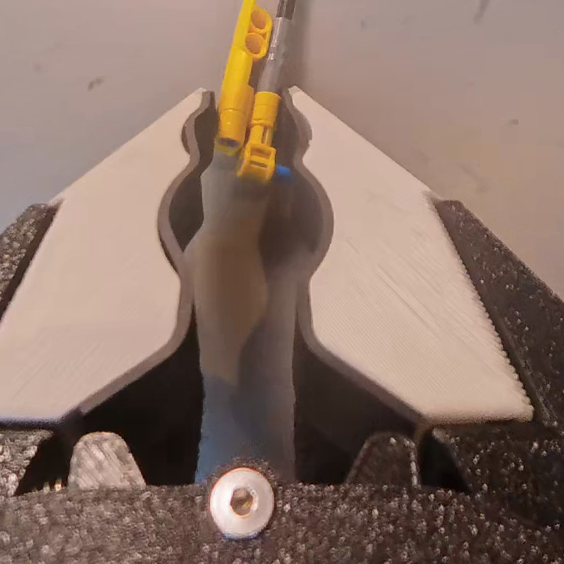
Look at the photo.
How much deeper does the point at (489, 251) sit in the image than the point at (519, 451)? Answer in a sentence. That's about 0.021 m.
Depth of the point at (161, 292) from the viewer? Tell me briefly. Around 0.080 m.
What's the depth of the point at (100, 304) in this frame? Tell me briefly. 0.079 m, roughly.
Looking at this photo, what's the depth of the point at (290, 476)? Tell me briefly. Estimated at 0.151 m.
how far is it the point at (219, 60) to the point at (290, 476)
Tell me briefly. roughly 0.113 m
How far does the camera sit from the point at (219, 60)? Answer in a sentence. That's 0.154 m.
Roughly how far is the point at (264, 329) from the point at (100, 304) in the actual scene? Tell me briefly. Best guess: 0.076 m.
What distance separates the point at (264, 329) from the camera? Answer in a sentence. Its depth is about 0.152 m.
